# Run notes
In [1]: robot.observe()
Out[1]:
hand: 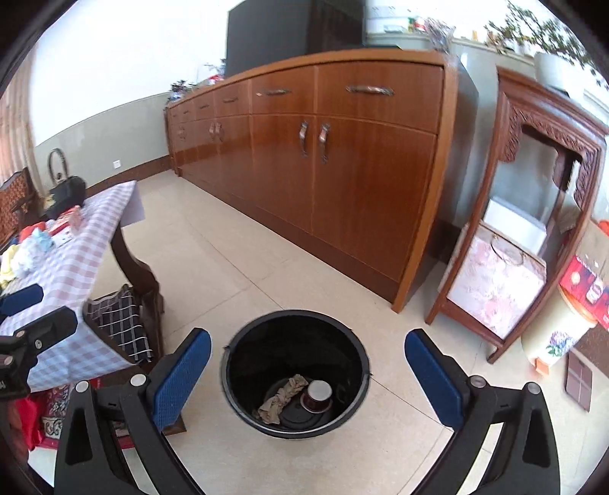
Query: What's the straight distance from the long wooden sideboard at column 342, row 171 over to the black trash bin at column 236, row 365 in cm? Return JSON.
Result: {"answer_cm": 58.6}
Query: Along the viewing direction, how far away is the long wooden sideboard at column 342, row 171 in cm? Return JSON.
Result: {"answer_cm": 65.9}
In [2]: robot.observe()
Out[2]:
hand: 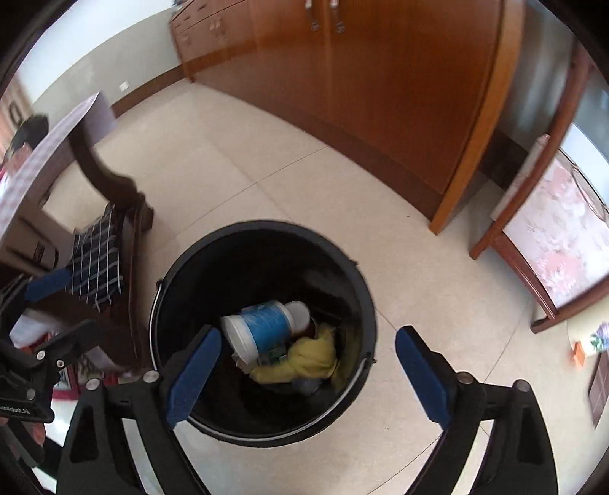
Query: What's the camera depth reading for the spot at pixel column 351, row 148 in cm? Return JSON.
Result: {"answer_cm": 61.3}
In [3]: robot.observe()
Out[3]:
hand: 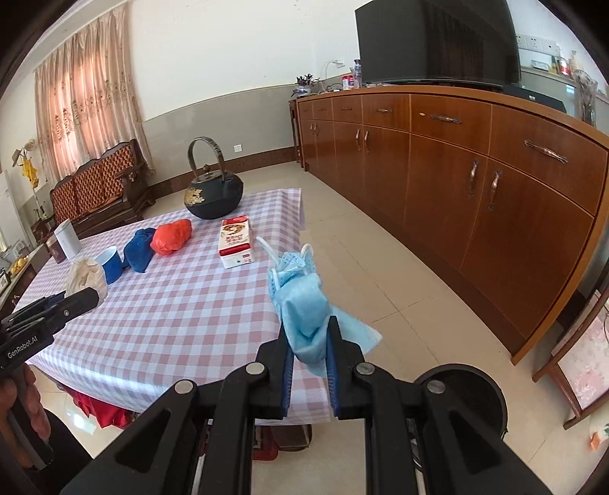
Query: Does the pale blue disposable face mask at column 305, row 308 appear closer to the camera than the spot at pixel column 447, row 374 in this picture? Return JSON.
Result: {"answer": true}
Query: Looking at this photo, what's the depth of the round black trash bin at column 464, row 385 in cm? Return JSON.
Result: {"answer_cm": 37.2}
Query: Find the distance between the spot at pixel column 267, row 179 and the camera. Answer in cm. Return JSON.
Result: {"answer_cm": 218.2}
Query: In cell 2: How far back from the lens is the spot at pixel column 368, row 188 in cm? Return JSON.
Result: {"answer_cm": 60.3}
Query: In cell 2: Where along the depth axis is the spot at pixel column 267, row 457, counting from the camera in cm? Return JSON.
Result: {"answer_cm": 32.6}
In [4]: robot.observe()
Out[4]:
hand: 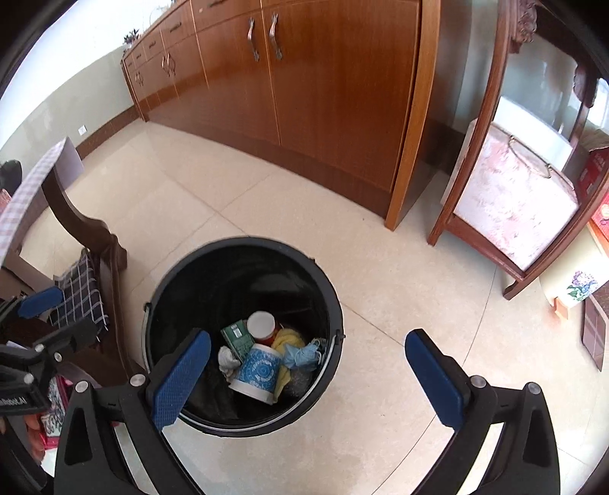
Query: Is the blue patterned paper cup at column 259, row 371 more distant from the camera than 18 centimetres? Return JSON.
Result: {"answer": true}
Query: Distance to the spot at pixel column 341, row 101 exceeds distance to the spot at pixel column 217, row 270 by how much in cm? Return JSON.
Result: {"answer_cm": 10.0}
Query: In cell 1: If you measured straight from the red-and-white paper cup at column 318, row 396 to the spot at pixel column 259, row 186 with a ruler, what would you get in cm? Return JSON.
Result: {"answer_cm": 89.0}
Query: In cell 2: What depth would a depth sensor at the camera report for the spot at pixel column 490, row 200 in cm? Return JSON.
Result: {"answer_cm": 56.1}
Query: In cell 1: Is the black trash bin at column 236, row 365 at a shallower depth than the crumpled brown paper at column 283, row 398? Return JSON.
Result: {"answer": true}
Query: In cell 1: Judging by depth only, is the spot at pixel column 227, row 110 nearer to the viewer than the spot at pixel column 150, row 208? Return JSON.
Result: {"answer": true}
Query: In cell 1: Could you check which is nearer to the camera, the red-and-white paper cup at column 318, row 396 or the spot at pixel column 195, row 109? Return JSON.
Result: {"answer": "red-and-white paper cup at column 318, row 396"}
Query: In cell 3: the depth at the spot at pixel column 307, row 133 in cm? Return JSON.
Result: {"answer_cm": 188.2}
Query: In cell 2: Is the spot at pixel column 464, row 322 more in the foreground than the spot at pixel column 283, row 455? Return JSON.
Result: {"answer": false}
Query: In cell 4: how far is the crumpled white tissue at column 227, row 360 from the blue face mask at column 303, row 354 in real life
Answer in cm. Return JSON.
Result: {"answer_cm": 14.0}
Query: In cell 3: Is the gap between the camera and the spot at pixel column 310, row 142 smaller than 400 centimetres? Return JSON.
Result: {"answer": true}
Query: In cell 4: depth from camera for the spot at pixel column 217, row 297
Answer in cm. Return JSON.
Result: {"answer_cm": 35.6}
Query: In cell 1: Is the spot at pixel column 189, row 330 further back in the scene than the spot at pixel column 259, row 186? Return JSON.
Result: {"answer": false}
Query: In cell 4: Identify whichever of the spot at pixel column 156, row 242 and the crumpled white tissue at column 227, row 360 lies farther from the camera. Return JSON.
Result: {"answer": "spot at pixel column 156, row 242"}
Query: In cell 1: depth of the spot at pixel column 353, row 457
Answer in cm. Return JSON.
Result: {"answer_cm": 38.7}
